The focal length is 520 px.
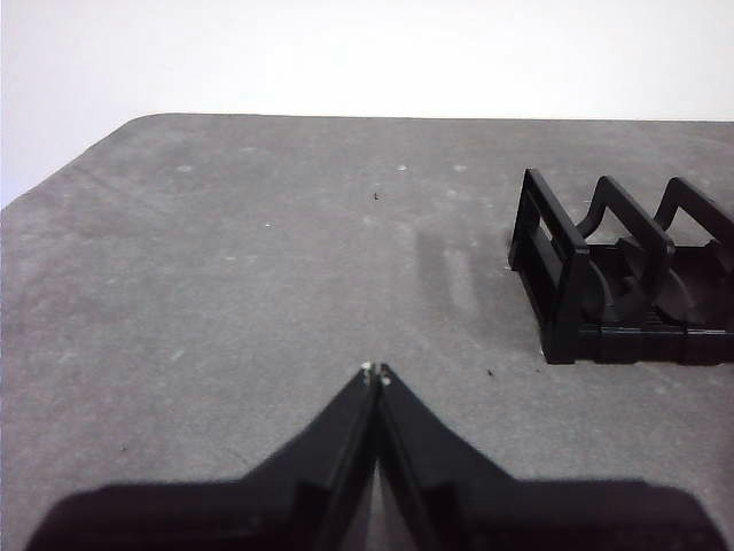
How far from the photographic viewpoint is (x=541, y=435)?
265 millimetres

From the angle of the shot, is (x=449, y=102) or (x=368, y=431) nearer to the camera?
(x=368, y=431)

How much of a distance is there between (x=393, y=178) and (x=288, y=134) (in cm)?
19.2

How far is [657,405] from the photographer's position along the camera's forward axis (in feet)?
0.931

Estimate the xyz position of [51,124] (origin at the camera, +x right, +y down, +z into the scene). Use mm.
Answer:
(-456, -213, 735)

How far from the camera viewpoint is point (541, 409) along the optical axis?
0.280m

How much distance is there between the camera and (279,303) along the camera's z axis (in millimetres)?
356

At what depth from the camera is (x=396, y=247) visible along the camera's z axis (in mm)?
425

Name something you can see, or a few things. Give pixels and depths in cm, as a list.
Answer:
- plate rack [598,281]: 34.2 cm

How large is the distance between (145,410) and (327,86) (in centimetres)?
56.7

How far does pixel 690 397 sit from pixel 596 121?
55.0cm

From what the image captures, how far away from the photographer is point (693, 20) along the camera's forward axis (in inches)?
26.88

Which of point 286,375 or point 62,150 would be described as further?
point 62,150

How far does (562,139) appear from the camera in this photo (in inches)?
26.40

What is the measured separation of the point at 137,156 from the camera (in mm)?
595

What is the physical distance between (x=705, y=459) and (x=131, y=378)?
0.990ft

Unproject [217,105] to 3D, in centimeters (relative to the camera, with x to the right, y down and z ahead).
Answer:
(-22.2, -24.0, 73.4)

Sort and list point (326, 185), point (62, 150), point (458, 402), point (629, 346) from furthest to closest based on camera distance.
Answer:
point (62, 150)
point (326, 185)
point (629, 346)
point (458, 402)
